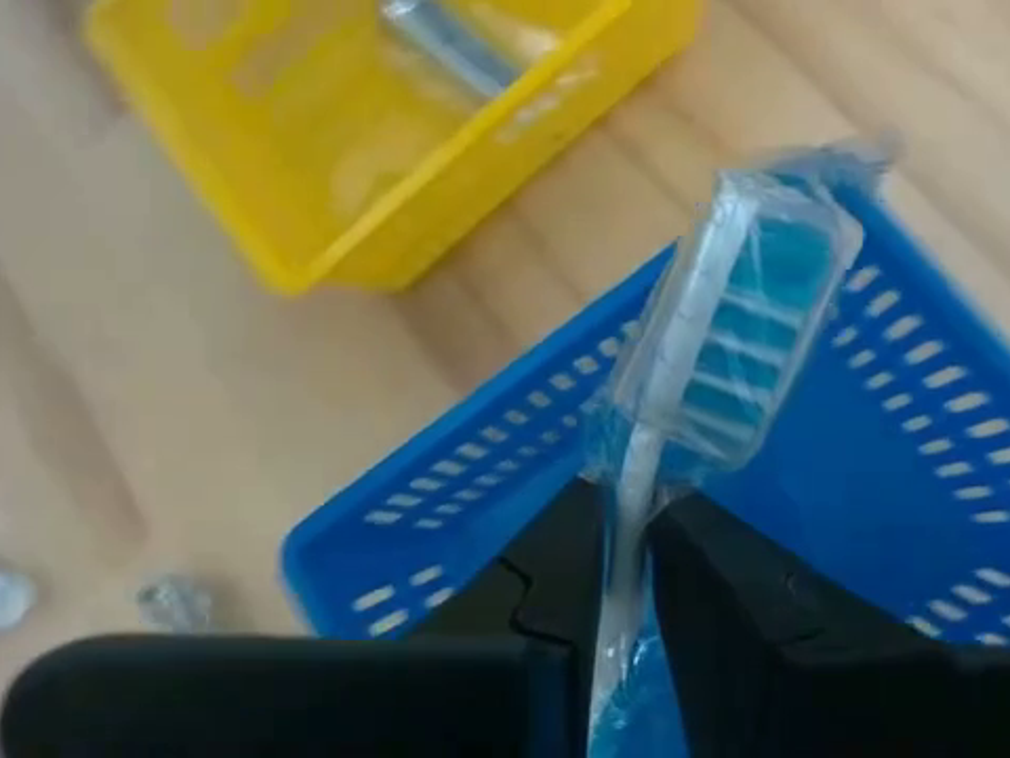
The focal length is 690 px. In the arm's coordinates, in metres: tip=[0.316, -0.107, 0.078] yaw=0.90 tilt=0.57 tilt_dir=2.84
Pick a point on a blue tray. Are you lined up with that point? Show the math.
Blue tray: pixel (928, 481)
Going straight down, the gripper lands at: (678, 498)
Gap right in the image: about 0.065 m
Gap up in the image: about 0.005 m
Image right, in the arm's axes = (cos(yaw), sin(yaw)) = (cos(0.90), sin(0.90)) = (0.622, 0.783)
Image up, in the arm's axes = (-sin(yaw), cos(yaw)) = (-0.783, 0.622)
Move = gap right * image right + gap up * image up = 0.065 * (0.622, 0.783) + 0.005 * (-0.783, 0.622) = (0.037, 0.054) m
Goal = tip + move = (0.316, -0.107) + (0.037, 0.054) = (0.353, -0.053) m
Length of the move = sqrt(0.037^2 + 0.054^2) = 0.065 m
Lined up (within 0.02 m)? 0.065 >= 0.02, so no
